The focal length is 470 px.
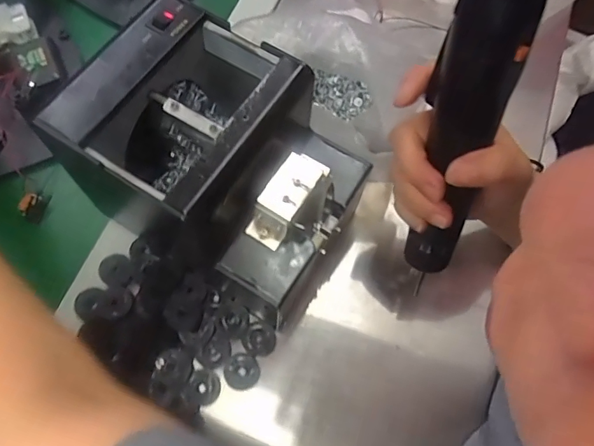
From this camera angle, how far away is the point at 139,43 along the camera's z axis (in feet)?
0.964

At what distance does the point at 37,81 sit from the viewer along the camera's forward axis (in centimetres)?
43.6

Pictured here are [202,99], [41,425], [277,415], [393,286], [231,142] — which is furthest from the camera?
[277,415]

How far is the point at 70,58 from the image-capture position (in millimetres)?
474

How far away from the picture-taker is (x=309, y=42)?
320 mm

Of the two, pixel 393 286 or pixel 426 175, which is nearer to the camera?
pixel 426 175

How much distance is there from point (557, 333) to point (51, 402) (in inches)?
8.54

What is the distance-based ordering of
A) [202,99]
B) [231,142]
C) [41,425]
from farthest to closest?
[202,99] → [231,142] → [41,425]

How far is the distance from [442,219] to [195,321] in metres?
0.198

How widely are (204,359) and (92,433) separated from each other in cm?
15.3

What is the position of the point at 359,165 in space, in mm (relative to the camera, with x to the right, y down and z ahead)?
(46, -42, 345)

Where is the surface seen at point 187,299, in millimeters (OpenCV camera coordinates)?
(-86, 59, 365)

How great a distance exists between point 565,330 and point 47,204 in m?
0.423

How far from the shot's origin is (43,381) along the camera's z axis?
22.8cm

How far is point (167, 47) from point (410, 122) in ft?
0.528

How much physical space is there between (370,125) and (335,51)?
0.101m

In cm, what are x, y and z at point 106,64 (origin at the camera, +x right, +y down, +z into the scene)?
(-11.8, -9.9, 28.8)

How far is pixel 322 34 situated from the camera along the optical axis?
0.317m

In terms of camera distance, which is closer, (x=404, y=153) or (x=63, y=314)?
(x=404, y=153)

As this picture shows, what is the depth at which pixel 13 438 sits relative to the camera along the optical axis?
0.656 feet

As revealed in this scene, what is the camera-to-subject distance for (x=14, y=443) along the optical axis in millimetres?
198

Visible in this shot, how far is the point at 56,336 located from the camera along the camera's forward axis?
266mm
